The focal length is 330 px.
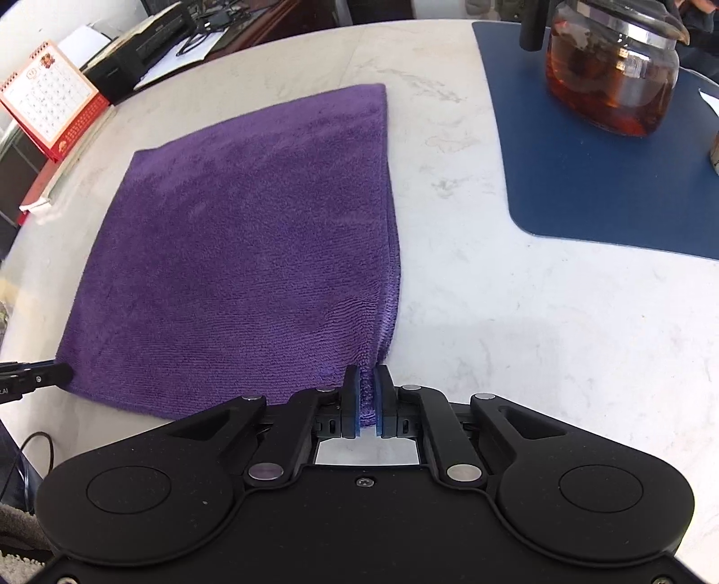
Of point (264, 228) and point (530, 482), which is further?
point (264, 228)

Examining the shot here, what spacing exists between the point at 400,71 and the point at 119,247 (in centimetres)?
34.9

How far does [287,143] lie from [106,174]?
1.117 ft

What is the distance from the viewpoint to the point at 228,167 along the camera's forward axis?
27.9cm

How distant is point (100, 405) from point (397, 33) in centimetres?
54.7

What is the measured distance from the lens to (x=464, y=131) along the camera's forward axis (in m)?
0.24

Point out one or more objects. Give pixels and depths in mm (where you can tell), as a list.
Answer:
- red desk calendar [50,103]
- blue mat [607,180]: 198 mm

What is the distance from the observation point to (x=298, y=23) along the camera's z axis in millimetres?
943

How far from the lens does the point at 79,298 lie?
0.846 ft

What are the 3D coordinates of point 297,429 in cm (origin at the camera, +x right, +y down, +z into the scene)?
(-1.6, 3.1, 7.4)

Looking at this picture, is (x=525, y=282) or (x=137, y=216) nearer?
(x=525, y=282)

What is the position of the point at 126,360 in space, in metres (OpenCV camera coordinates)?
(-0.191, 0.051, 0.215)

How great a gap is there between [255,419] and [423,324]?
12.3 centimetres

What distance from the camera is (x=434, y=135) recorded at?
0.25 meters

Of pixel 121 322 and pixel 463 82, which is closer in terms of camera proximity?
pixel 121 322

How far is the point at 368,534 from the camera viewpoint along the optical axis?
0.138 feet

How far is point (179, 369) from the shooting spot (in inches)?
7.92

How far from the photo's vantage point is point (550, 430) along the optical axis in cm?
6.9
